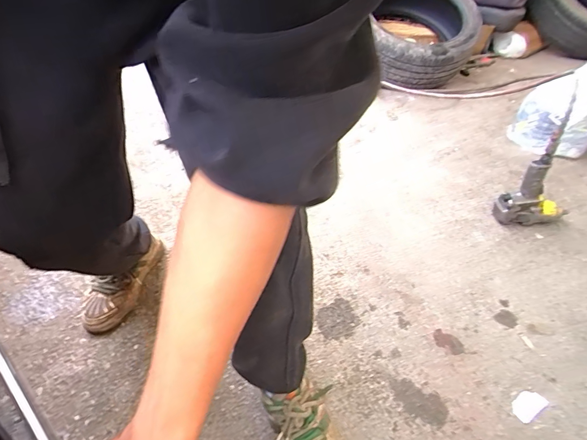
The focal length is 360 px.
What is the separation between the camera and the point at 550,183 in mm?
1189

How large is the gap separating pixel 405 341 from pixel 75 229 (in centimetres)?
64.1

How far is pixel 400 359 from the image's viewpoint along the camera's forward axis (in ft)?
2.381

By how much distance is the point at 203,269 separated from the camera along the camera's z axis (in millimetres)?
249

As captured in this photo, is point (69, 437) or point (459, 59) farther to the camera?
point (459, 59)

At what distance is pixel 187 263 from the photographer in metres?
0.252

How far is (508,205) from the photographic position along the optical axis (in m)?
1.001

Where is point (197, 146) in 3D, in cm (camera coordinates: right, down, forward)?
(-5.2, -4.0, 19.4)

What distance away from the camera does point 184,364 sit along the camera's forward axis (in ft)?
0.837

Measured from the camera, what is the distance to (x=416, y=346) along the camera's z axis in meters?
0.743

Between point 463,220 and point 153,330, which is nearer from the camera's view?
point 153,330

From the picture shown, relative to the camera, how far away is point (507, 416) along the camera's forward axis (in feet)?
2.116

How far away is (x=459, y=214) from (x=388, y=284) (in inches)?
14.63

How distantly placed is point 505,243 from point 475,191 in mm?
249

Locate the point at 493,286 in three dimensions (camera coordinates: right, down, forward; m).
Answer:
(0.481, 0.160, 0.863)

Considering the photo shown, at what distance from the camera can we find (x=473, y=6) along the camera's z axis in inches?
66.83

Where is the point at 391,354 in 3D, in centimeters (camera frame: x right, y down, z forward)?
(20.2, 27.6, 73.5)

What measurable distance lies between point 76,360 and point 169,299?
0.653 metres

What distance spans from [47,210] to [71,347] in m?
0.495

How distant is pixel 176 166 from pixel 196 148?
1.174 meters

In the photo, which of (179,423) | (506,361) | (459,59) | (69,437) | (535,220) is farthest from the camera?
(459,59)

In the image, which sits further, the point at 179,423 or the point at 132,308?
the point at 132,308

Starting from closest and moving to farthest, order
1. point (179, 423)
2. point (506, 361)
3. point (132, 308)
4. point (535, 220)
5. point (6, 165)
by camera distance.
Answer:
1. point (179, 423)
2. point (6, 165)
3. point (506, 361)
4. point (132, 308)
5. point (535, 220)
